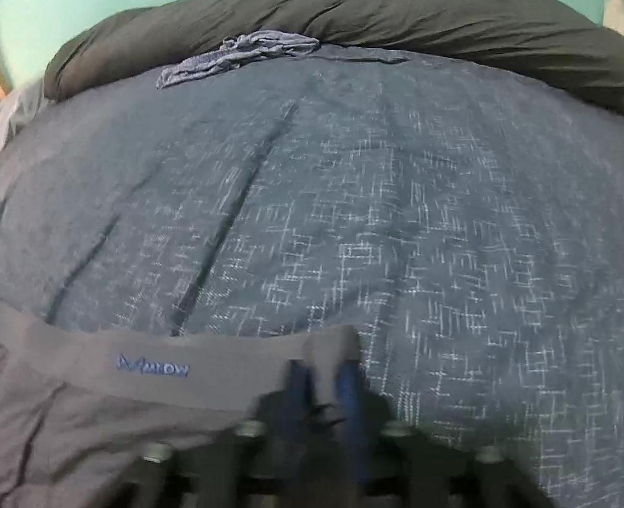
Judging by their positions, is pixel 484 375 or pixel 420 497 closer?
pixel 420 497

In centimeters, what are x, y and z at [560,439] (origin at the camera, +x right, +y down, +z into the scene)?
(12.2, 8.5, 9.1)

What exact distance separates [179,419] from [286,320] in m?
0.07

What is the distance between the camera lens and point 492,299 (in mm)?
145

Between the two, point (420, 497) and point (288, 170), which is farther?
point (288, 170)

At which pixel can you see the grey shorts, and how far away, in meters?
(75, 399), 0.110 meters

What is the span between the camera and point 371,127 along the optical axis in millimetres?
274

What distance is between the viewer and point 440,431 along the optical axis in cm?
10.7

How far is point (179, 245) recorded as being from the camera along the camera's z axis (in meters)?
0.19

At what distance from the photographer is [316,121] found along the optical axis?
0.29m

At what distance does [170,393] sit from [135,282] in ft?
0.28

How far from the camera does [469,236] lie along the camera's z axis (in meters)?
0.18

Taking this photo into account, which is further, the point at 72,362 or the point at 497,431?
the point at 72,362

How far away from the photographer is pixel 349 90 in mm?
352

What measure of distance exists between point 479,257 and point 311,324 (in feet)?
0.35

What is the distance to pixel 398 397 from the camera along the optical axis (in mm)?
119

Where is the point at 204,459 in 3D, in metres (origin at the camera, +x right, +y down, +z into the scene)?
(-0.027, 0.049, 0.059)

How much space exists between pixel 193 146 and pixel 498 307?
291 millimetres
